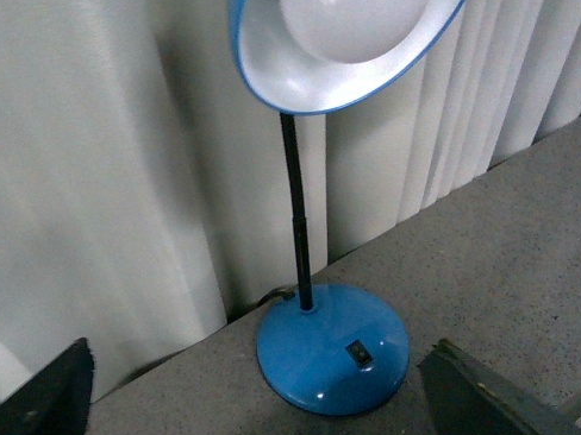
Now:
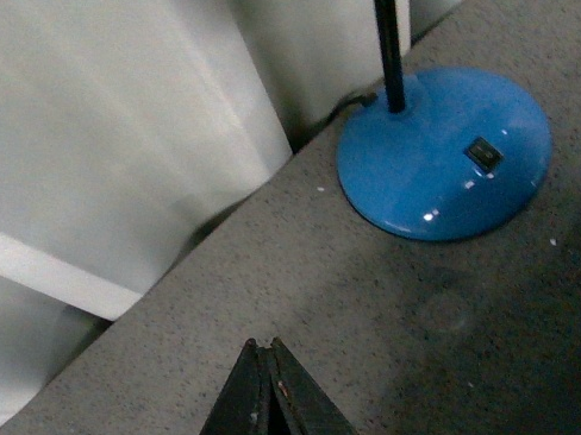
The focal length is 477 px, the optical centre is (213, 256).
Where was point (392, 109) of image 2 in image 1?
[303, 307]
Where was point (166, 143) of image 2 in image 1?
[129, 291]
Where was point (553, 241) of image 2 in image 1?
[405, 430]
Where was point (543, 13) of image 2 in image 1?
[416, 265]
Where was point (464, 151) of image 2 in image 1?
[346, 348]
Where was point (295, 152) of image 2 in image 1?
[229, 323]
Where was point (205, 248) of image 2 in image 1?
[138, 385]
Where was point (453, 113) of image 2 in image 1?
[345, 319]
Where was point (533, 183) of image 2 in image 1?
[395, 383]
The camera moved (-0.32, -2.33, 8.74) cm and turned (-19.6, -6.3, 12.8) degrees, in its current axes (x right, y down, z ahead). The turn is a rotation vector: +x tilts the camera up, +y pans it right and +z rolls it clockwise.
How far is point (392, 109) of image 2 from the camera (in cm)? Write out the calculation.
Same point in image 1: (303, 307)
Lens distortion: small
Without the rotation = (303, 307) rotated by (19.6, 6.3, -12.8) degrees = (353, 113)
Disparity in x = 353 - 392 = -39 px
Pixels from centre = 353 - 213 = 140 px
Depth = (focal length * move right - pixels from centre * move ahead) / disparity = (477 * (-0.32) - 140 * 8.74) / (-39) = (-152.64 - 1223.6) / (-39) = -1376.24 / (-39) = 35.3 cm
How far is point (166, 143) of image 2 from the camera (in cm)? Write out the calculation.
Same point in image 1: (129, 291)
Lens distortion: small
Without the rotation = (129, 291) rotated by (19.6, 6.3, -12.8) degrees = (172, 139)
Disparity in x = 172 - 166 = 6 px, too small to triangulate
Depth by eye ≈ 32.6 cm
